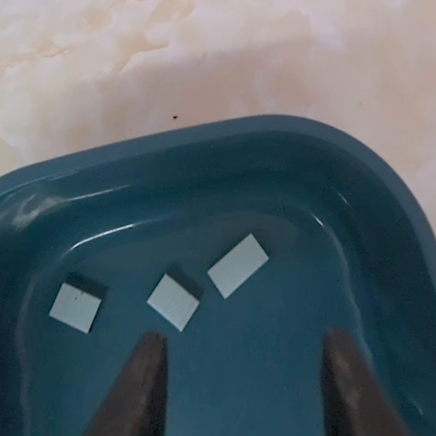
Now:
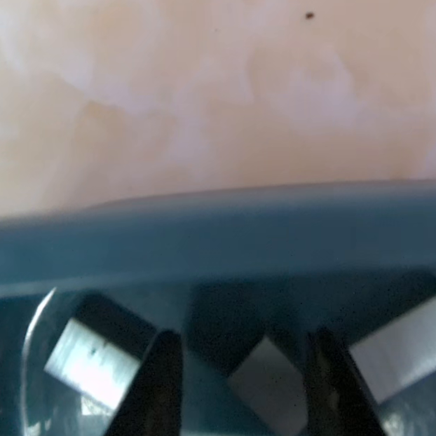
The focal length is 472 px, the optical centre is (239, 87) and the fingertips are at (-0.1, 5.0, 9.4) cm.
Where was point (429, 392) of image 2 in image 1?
[252, 289]
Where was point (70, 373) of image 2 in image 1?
[63, 314]
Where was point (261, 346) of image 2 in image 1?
[164, 278]
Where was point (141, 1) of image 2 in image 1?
[93, 122]
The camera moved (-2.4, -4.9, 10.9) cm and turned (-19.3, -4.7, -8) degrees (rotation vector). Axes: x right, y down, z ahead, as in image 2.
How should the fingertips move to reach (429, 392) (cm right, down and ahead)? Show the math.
In image 1: (252, 289)
Lens distortion: small
Corrected for the turn = (252, 289) rotated by (19.3, 4.7, 8) degrees = (273, 122)
Parallax in y = 122 − 392 = -270 px
Pixels from centre = 122 − 87 = 35 px
Depth = (focal length × move down − pixels from centre × move ahead) ÷ parallax = (472 × (-4.9) − 35 × 10.9) ÷ (-270) = (-2312.8 − 381.5) ÷ (-270) = -2694.3 ÷ (-270) = 10.0 cm
Right of the camera ≈ 4.0 cm
Down from the camera ≈ 6.0 cm
From the fingertips = (right, down, depth) − fingertips = (4.0, 6.0, 10.0) − (-0.1, 5.0, 9.4) = (4.1, 1.0, 0.6) cm
Is that point where the fingertips would close? maybe
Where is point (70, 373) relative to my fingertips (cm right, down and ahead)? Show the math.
In image 1: (63, 314)
Lens distortion: small
Corrected for the turn = (63, 314) rotated by (19.3, 4.7, 8) degrees = (103, 116)
Parallax in y = 116 − 373 = -257 px
Pixels from centre = 116 − 87 = 29 px
Depth = (focal length × move down − pixels from centre × move ahead) ÷ parallax = (472 × (-4.9) − 29 × 10.9) ÷ (-257) = (-2312.8 − 316.1) ÷ (-257) = -2628.9 ÷ (-257) = 10.2 cm
Right of the camera ≈ -3.7 cm
Down from the camera ≈ 5.8 cm
From the fingertips = (right, down, depth) − fingertips = (-3.7, 5.8, 10.2) − (-0.1, 5.0, 9.4) = (-3.6, 0.8, 0.8) cm
Is that point where the fingertips would close? maybe
